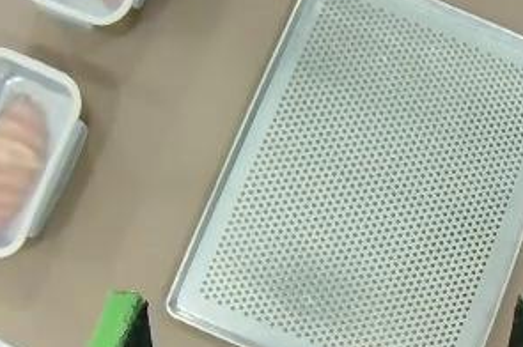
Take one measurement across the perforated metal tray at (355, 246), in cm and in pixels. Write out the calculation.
True size ≈ 30.7 cm
Opposite edges: (240, 132), (518, 247)
Apparent size = √((518 − 240)² + (247 − 132)²) = 301 px
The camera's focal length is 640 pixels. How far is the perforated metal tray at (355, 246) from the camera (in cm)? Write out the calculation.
Distance = focal length × true size / apparent size = 640 × 30.7 / 301 = 65.3 cm
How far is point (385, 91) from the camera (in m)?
0.66
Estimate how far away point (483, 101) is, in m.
0.66
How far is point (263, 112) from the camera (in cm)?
64.9
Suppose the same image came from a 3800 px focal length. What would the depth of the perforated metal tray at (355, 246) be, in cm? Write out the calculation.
Distance = focal length × true size / apparent size = 3800 × 30.7 / 301 = 387.6 cm
